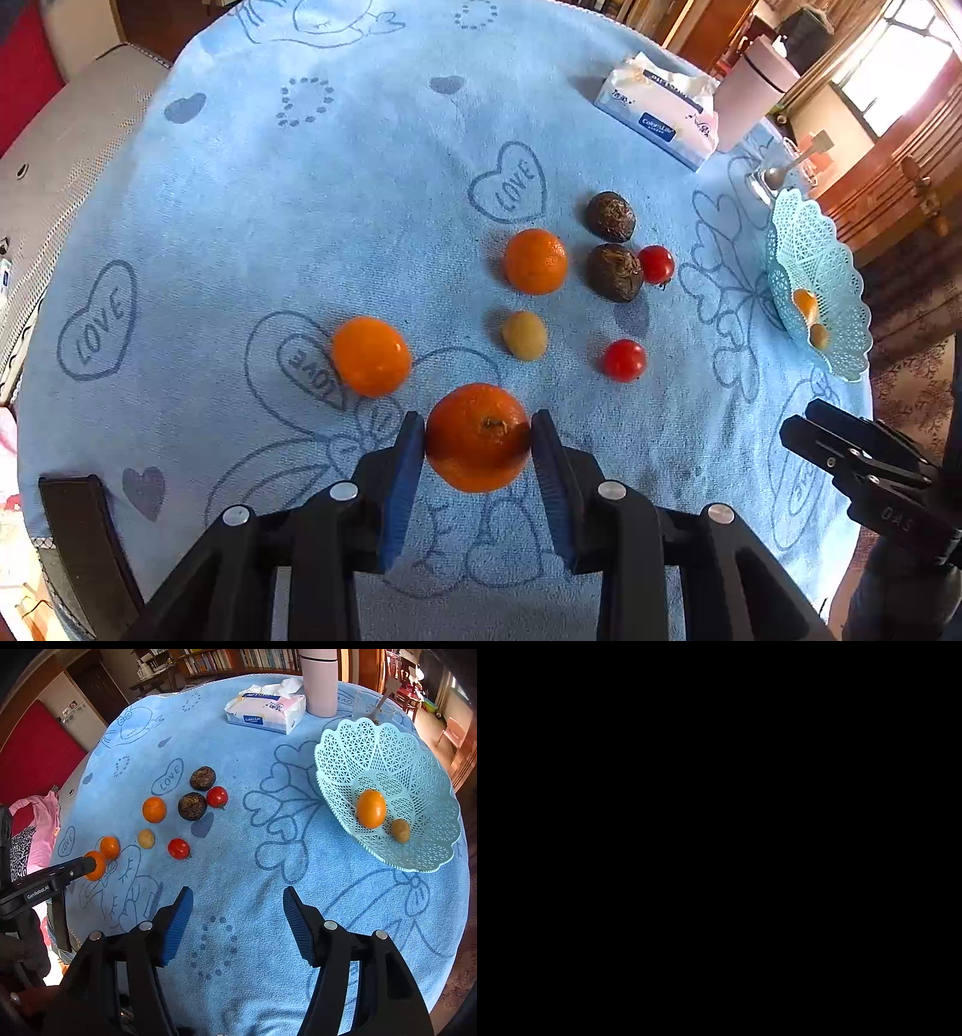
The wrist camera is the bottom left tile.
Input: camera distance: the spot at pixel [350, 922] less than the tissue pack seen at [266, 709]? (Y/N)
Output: Y
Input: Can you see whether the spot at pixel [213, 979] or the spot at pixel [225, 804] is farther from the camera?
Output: spot at pixel [225, 804]
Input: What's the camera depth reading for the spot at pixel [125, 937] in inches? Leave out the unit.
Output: 2.7
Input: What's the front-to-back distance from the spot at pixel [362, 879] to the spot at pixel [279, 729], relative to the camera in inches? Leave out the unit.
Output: 3.5
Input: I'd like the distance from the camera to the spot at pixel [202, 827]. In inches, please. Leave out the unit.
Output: 9.4
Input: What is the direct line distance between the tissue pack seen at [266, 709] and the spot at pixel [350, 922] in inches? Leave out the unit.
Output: 12.3
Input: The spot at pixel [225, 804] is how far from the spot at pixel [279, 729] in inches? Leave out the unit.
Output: 6.3
